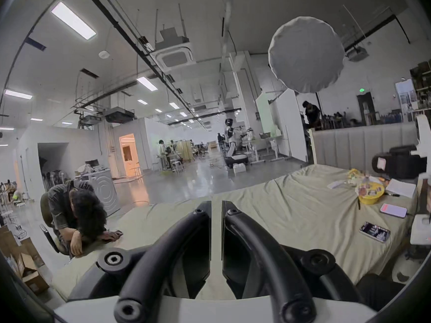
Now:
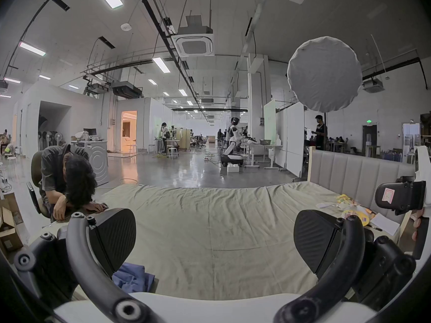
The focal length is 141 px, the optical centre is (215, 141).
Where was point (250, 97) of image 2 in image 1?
[241, 94]
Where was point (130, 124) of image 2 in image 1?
[130, 148]
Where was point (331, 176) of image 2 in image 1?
[335, 156]
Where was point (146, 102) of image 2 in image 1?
[140, 123]
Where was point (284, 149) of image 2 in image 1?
[285, 138]
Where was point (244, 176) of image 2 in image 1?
[252, 174]
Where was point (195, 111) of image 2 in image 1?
[191, 120]
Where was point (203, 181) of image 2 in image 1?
[213, 187]
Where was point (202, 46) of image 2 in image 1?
[182, 56]
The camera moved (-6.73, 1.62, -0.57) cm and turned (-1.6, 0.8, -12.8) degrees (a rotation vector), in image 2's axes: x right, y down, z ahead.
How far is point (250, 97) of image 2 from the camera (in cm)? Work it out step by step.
In image 1: (241, 94)
Lens distortion: small
With the camera's turn undone = (241, 94) rotated by (1.6, -0.8, 12.8) degrees = (249, 97)
Disparity in x = 249 - 250 = -1 px, too small to triangulate
Depth by eye ≈ 623.1 cm
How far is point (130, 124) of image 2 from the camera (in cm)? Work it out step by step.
In image 1: (130, 148)
Lens distortion: too large to triangulate
Depth by eye ≈ 674.8 cm
